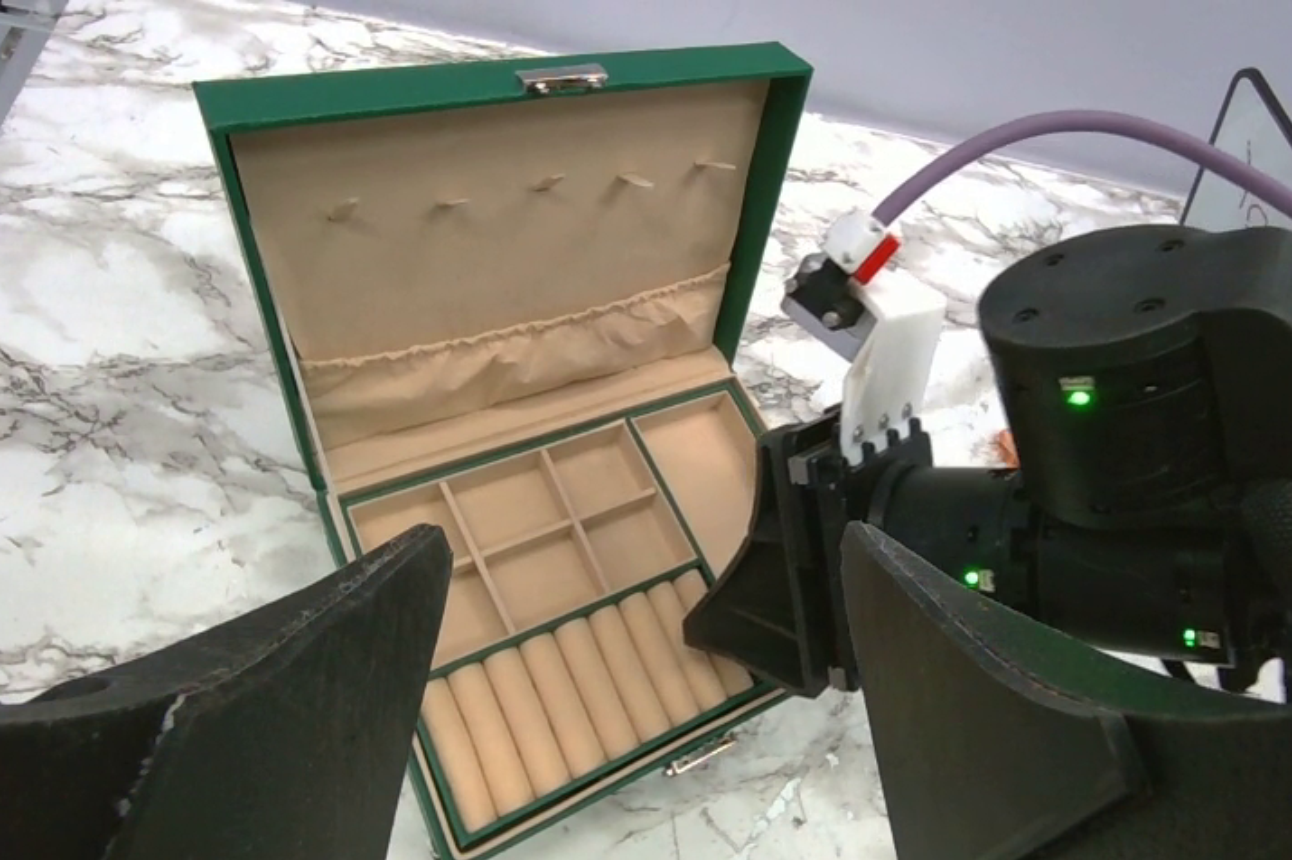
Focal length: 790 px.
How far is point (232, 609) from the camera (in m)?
0.368
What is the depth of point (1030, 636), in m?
0.091
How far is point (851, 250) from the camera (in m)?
0.254
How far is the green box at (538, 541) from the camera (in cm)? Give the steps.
Physical size ≈ 28.9 cm
Edge pixels: (501, 61), (560, 820)
Apparent size = √((560 - 501)² + (820 - 61)²) = 761 px
Distance from the camera = focal length × physical size / apparent size = 790 × 28.9 / 761 = 30.0 cm
